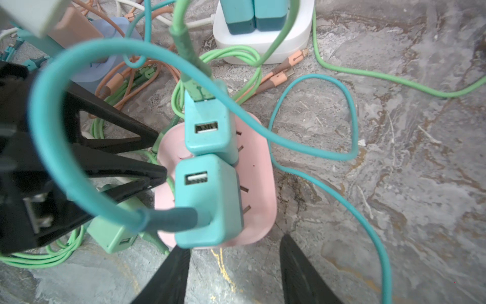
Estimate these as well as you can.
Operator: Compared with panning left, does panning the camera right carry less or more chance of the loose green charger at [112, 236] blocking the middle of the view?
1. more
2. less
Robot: 2
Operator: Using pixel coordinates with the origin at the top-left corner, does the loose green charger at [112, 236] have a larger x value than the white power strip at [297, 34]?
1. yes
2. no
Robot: 2
